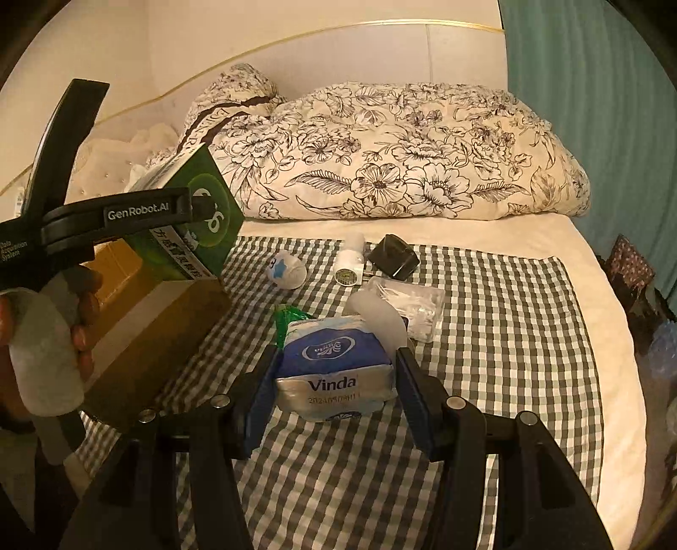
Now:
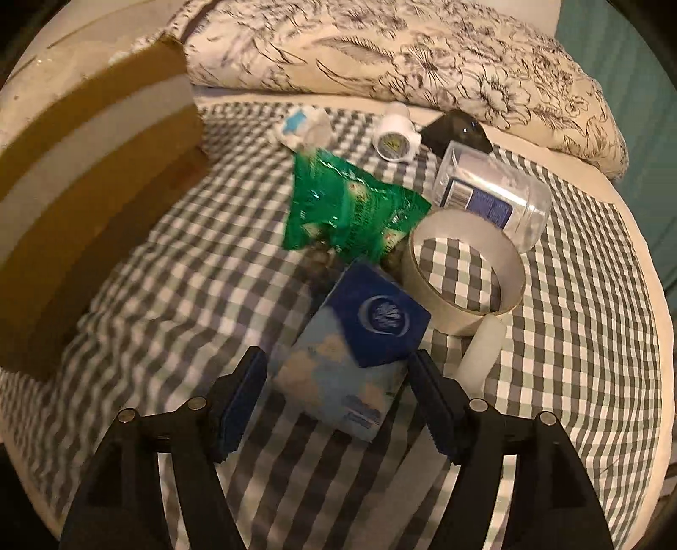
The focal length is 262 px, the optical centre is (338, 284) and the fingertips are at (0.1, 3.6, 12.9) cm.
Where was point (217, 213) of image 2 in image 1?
[239, 336]
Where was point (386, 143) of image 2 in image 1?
[341, 276]
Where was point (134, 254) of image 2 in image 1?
[191, 360]
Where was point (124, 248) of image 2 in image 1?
[184, 356]
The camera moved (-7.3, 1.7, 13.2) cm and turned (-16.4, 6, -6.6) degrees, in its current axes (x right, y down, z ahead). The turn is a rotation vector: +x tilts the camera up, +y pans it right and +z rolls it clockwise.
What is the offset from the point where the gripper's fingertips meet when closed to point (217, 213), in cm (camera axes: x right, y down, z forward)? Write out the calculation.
In image 1: (239, 336)
Lens distortion: too large to triangulate
Estimated depth ~ 19.5 cm
Right of the camera ~ -10.0 cm
Down from the camera ~ -5.8 cm
Offset = (right, down, depth) - fingertips = (-10.0, -5.8, 19.5) - (0.1, 3.6, 12.9) = (-10.1, -9.4, 6.6) cm
Would closing now pinch that exact spot? no
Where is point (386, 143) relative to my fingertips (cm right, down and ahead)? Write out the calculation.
In image 1: (341, 276)
Lens distortion: too large to triangulate
Estimated depth ~ 22.2 cm
Right of the camera ~ 4.6 cm
Down from the camera ~ -13.5 cm
Offset = (right, down, depth) - fingertips = (4.6, -13.5, 22.2) - (0.1, 3.6, 12.9) = (4.5, -17.1, 9.3) cm
Would closing now pinch that exact spot? no
